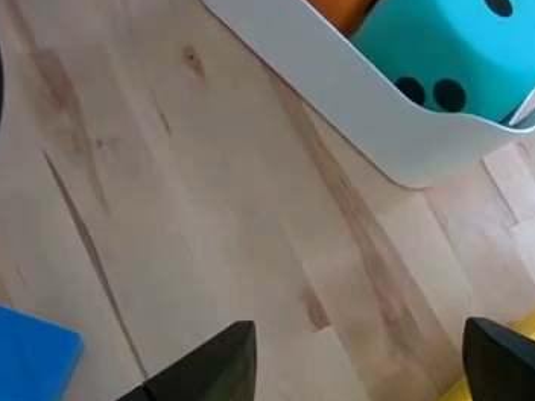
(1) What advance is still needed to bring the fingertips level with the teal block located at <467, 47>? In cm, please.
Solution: 13.6 centimetres ahead.
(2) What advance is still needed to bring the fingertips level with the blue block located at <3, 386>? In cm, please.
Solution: 4.0 centimetres ahead.
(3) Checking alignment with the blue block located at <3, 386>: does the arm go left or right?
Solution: Going by the photo, left.
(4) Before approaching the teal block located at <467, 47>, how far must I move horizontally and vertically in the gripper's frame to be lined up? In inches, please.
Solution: Move the gripper 2.0 inches right and 2.7 inches up.
